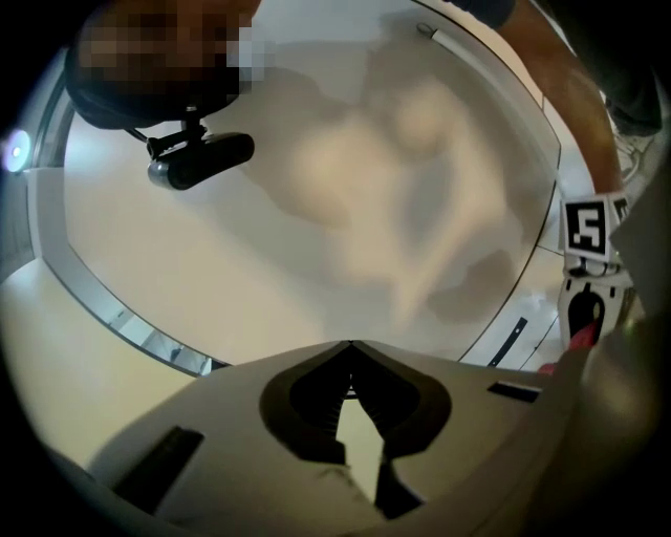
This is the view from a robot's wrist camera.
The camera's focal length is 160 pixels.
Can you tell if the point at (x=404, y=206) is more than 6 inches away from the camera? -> Yes.
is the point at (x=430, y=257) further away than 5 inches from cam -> Yes.
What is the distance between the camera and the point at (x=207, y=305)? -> It's about 7.5 inches away.
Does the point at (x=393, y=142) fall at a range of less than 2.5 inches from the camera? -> No.
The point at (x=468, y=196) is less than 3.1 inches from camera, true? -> No.
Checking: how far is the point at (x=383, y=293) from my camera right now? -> It's about 8.9 inches away.
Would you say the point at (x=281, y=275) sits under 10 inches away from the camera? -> Yes.
